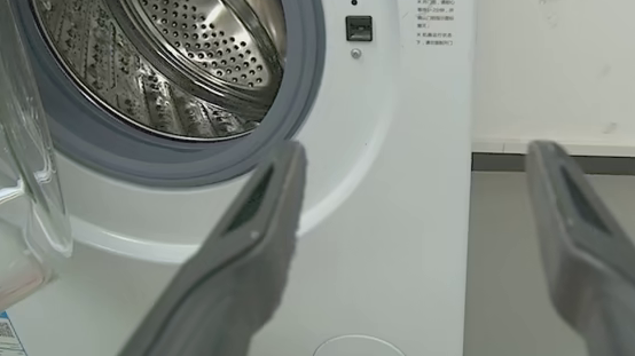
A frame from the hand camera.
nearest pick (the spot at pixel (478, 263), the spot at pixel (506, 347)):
The spot at pixel (506, 347).
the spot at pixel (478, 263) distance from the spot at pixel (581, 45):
0.448 m.
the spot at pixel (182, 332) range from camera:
0.085 m.
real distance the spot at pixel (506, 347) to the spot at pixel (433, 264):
0.297 m.
